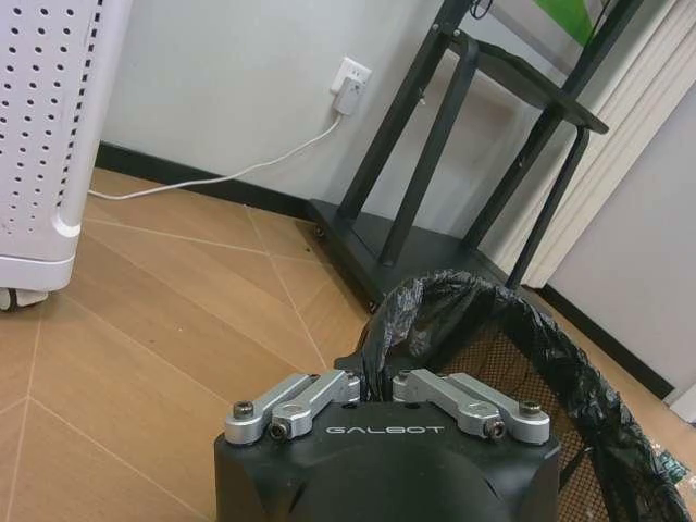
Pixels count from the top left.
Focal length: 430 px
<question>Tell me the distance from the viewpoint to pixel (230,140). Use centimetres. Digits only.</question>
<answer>100.4</answer>
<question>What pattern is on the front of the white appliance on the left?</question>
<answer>Rows of small dark holes</answer>
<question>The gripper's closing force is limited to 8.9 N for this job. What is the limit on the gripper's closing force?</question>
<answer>The closing force is limited to 8.9 N.</answer>
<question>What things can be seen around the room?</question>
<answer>There is a white appliance, a black metal stand, a wall outlet with a plug and white cable, and a mesh bin with a black liner on a wood-look floor.</answer>
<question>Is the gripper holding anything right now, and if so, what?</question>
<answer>Nothing that can be seen</answer>
